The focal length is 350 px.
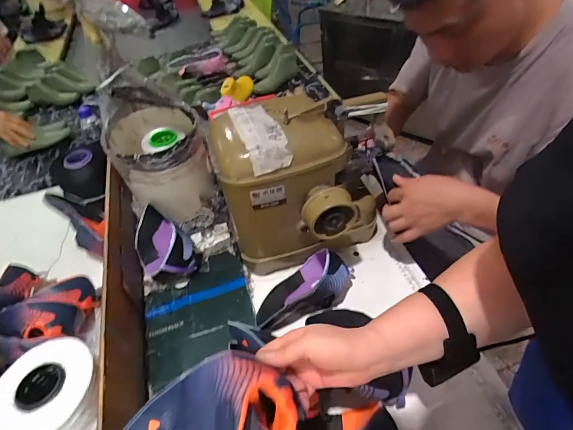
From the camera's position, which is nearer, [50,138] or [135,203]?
[135,203]

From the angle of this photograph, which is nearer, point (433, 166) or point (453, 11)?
point (453, 11)

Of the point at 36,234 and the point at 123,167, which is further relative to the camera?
the point at 36,234

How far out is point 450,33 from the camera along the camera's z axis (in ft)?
1.627

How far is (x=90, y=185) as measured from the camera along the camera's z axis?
848 mm

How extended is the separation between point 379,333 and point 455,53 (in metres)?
0.437

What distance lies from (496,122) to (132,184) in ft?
2.493

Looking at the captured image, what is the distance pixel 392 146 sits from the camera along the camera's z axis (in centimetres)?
65.3

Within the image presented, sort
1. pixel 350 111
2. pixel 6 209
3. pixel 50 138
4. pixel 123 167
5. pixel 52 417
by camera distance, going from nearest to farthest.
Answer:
pixel 52 417, pixel 350 111, pixel 123 167, pixel 6 209, pixel 50 138

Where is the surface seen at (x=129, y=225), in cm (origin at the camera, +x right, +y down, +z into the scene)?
(-34.3, 2.3, 77.4)

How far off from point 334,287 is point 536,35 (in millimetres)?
527

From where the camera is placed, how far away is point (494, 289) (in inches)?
14.26

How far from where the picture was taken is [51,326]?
0.603m

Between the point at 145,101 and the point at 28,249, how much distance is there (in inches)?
18.53

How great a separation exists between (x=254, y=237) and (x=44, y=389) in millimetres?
375

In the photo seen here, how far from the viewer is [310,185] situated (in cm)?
56.9

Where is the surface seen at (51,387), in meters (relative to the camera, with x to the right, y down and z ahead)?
(-0.326, 0.239, 0.492)

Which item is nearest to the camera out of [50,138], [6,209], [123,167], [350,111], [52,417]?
[52,417]

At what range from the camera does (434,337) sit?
1.196 ft

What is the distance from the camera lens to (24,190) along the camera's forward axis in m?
1.063

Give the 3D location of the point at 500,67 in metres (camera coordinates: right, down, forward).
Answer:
(0.383, -0.264, 0.607)

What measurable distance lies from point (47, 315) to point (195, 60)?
1.127 m

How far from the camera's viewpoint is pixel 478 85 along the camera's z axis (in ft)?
2.199
